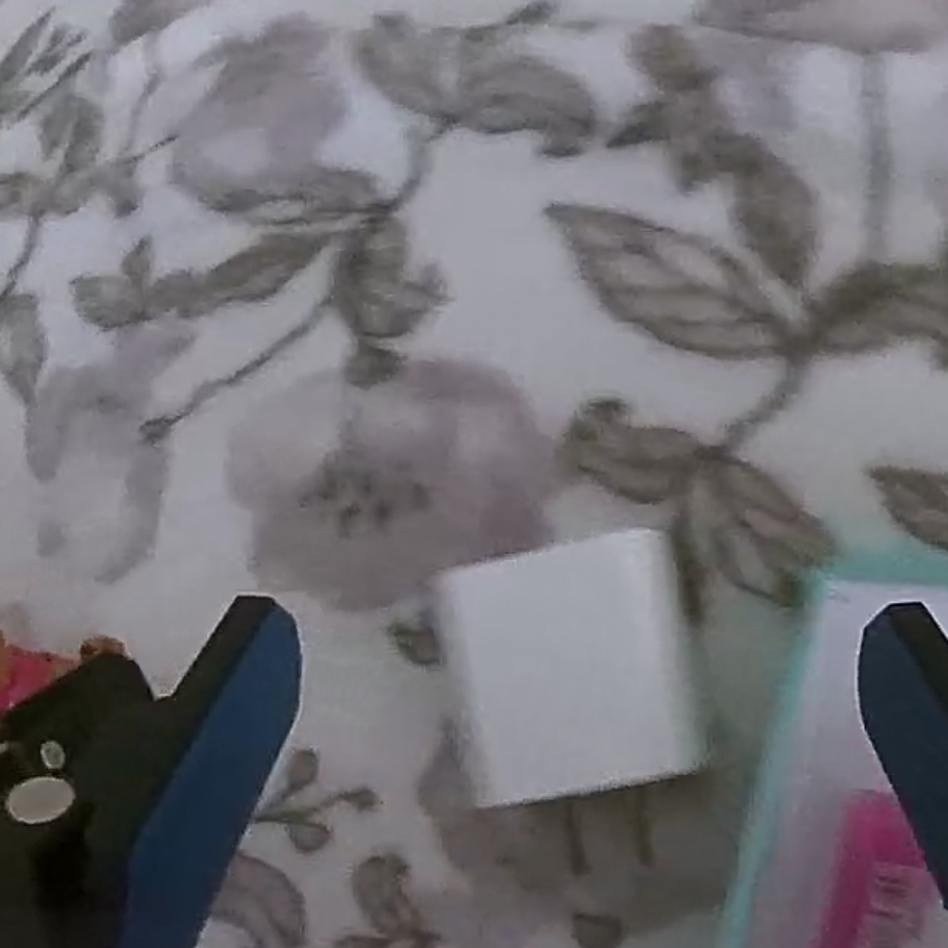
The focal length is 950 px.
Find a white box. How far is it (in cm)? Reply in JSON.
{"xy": [566, 651], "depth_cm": 15.4}
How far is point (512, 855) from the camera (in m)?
0.166
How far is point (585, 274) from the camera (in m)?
0.209
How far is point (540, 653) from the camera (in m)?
0.155
